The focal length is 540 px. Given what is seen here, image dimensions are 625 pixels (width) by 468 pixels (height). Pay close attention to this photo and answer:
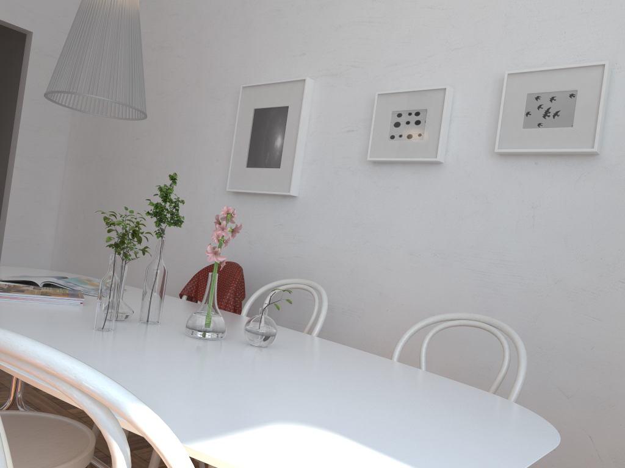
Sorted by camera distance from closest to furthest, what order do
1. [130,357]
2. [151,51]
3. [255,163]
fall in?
[130,357]
[255,163]
[151,51]

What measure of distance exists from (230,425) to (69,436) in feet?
2.38

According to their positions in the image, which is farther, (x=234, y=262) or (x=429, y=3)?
(x=234, y=262)

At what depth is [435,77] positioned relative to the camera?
2027 mm

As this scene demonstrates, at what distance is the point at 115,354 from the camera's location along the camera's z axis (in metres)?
1.09

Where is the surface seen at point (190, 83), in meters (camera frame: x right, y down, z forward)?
(-0.67, -0.89, 2.99)

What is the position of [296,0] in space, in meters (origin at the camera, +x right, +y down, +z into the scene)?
(-0.08, -1.14, 2.53)

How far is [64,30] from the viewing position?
12.3ft

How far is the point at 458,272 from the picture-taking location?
1898 mm

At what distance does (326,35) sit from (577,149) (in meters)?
1.23

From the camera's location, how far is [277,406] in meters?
0.90

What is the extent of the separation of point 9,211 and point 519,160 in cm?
326

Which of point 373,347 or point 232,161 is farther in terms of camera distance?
point 232,161

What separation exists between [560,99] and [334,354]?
3.51 ft

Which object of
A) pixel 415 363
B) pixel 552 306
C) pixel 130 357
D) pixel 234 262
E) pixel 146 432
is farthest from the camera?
pixel 234 262

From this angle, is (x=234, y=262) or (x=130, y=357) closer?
(x=130, y=357)

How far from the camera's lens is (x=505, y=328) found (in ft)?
4.63

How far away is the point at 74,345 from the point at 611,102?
1622 mm

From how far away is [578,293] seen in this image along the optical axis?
1.65 m

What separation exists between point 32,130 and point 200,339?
9.81ft

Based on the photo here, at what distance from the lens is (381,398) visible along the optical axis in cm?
104

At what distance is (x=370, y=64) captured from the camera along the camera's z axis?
7.30ft

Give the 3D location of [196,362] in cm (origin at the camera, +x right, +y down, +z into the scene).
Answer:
(-24, 25, 112)
